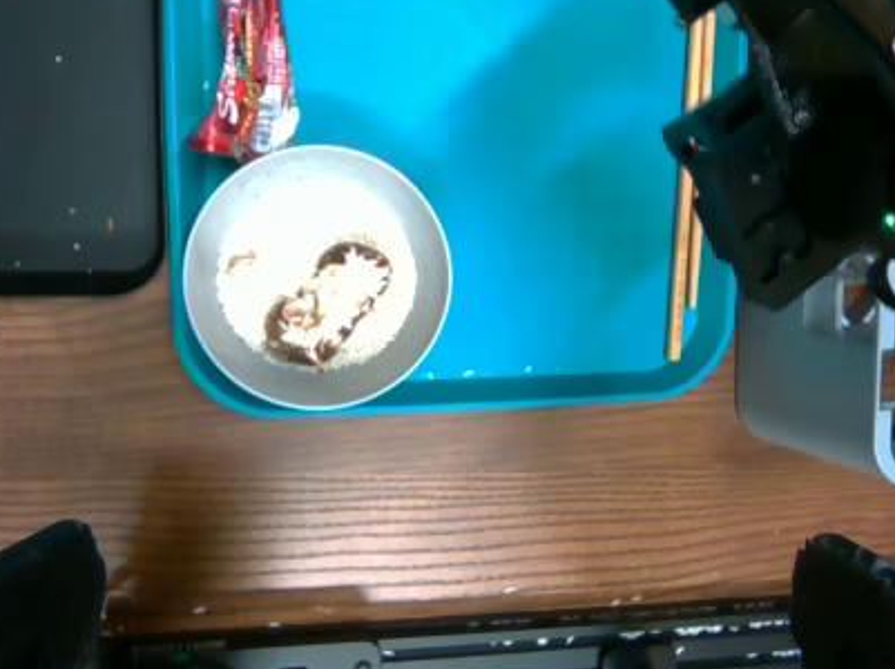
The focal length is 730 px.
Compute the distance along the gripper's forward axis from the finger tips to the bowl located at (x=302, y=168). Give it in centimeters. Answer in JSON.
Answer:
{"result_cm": 25.9}
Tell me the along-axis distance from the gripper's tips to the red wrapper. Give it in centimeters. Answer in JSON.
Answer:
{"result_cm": 24.7}
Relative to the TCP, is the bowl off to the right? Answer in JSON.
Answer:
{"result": false}
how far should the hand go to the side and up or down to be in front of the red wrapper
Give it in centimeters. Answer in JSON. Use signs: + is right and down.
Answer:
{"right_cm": -8.8, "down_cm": -0.3}
